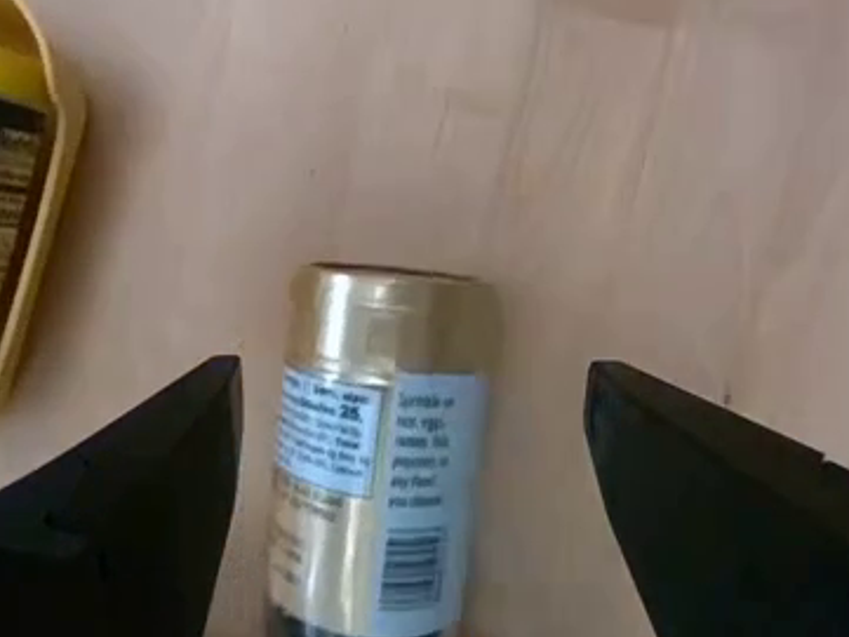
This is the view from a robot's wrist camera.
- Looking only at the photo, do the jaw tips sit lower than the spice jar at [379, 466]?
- No
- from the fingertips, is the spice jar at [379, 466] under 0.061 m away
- No
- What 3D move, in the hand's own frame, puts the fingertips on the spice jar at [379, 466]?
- 0.003 m right, 0.062 m down, 0.072 m forward
